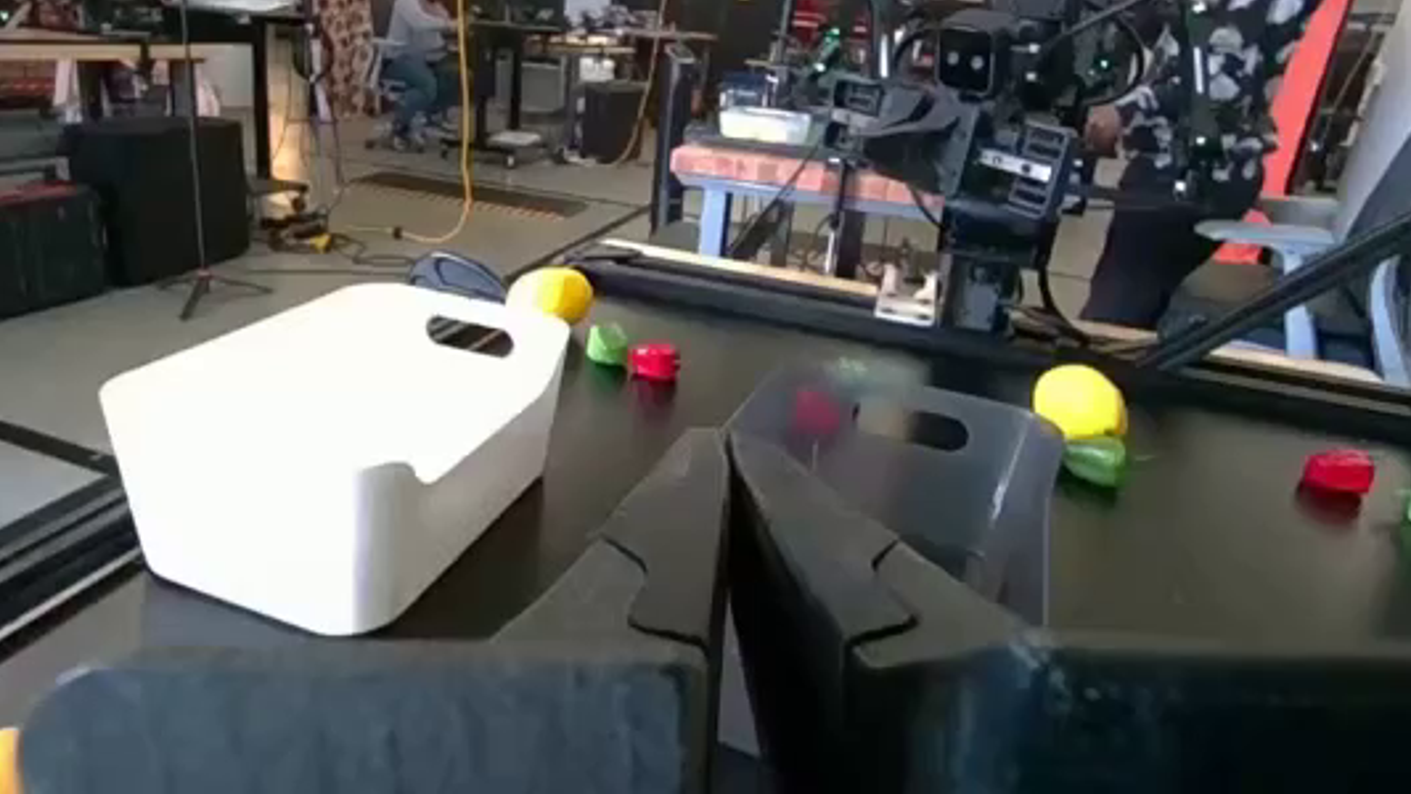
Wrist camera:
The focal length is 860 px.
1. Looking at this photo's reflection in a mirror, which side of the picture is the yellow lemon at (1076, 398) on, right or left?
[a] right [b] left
b
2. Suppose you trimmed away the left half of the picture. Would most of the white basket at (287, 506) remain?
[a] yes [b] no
b
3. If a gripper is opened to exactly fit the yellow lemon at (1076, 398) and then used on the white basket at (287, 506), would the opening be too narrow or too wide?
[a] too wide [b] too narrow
b
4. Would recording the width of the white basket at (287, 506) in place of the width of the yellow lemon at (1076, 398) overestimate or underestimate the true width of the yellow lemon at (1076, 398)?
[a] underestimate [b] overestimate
b
